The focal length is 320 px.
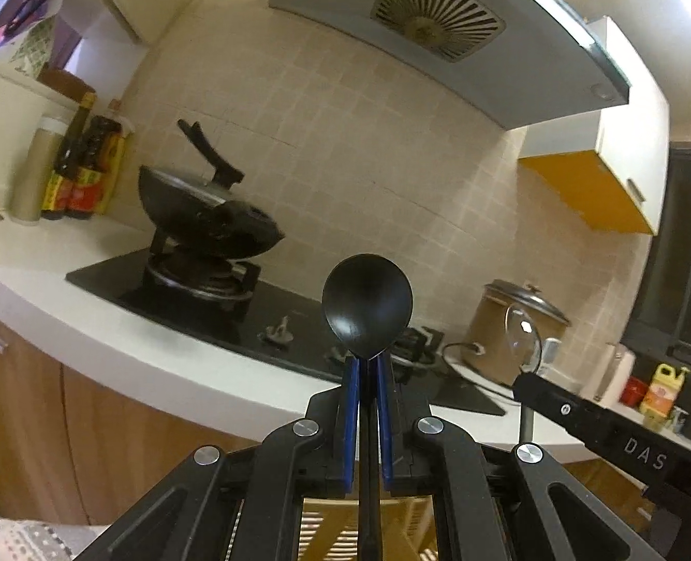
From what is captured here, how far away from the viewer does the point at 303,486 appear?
0.07 m

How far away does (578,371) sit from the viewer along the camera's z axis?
953 millimetres

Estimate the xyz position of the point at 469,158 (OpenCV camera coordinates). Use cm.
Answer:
(38.8, -39.0, 90.6)

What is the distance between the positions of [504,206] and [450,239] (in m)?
0.25

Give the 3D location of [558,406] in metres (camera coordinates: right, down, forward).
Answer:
(0.107, 0.064, 0.126)

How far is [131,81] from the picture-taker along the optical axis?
638 millimetres

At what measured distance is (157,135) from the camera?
70.3 centimetres

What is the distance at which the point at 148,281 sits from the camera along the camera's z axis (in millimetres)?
425

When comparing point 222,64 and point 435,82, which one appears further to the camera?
point 435,82

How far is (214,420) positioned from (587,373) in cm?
124.2

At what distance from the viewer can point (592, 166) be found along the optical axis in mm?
689

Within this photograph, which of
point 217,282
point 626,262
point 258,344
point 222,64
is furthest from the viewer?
point 626,262

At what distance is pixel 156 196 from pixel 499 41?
810 millimetres

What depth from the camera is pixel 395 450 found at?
0.249 feet

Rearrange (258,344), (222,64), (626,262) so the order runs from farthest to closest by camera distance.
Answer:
(626,262), (222,64), (258,344)

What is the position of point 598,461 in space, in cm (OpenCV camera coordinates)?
(62.1, 45.6, 50.7)

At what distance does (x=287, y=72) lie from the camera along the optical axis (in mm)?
745

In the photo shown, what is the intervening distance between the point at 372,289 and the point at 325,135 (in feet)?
2.60

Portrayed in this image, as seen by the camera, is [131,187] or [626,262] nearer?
[131,187]

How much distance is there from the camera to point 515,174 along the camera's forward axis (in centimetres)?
95.0

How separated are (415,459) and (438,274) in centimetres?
93.1

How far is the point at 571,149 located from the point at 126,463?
3.936 feet

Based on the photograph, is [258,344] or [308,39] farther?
[308,39]
